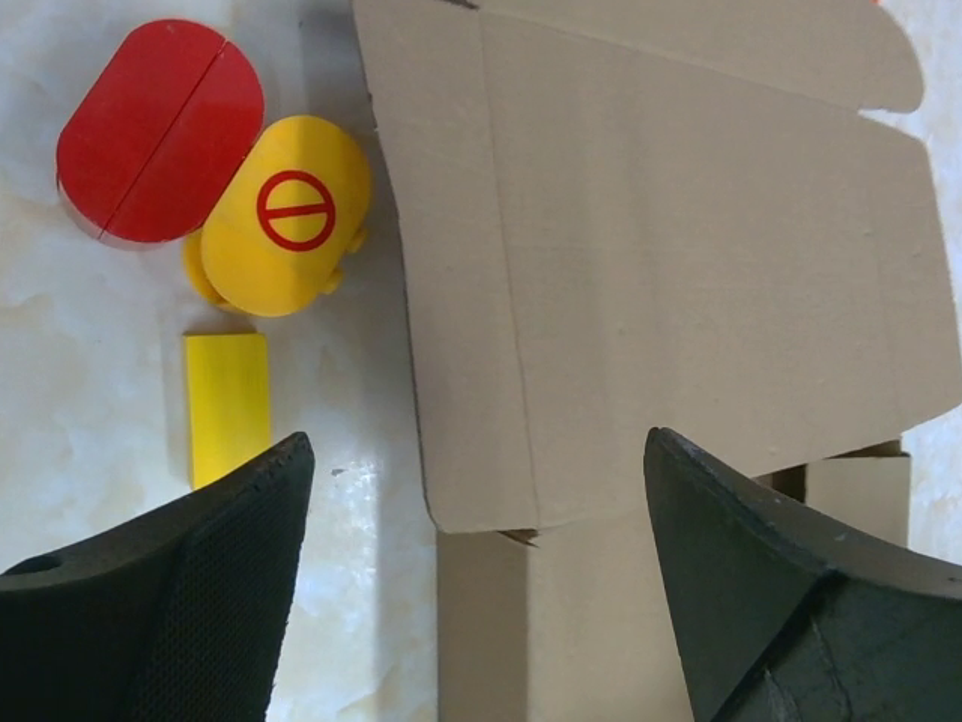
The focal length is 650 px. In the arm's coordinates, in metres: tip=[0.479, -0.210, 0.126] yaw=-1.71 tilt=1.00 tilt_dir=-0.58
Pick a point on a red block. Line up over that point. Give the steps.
Red block: pixel (158, 127)
Spot straight below the gripper: (326, 414)
Error right in the picture ≈ -0.060 m
Error up in the picture ≈ 0.081 m
Picture right, in the arm's axes = (cos(yaw), sin(yaw)) = (cos(-1.71), sin(-1.71)) = (-0.139, -0.990)
Picture up, in the arm's axes = (-sin(yaw), cos(yaw)) = (0.990, -0.139)
Move = error right × picture right + error up × picture up = -0.060 × (-0.139, -0.990) + 0.081 × (0.990, -0.139) = (0.089, 0.048) m
New position = tip + move = (0.479, -0.210) + (0.089, 0.048) = (0.568, -0.162) m
Length of the move = √(0.089² + 0.048²) = 0.101 m
Lined up to begin with (within 0.02 m)? 0.101 ≥ 0.02, so no
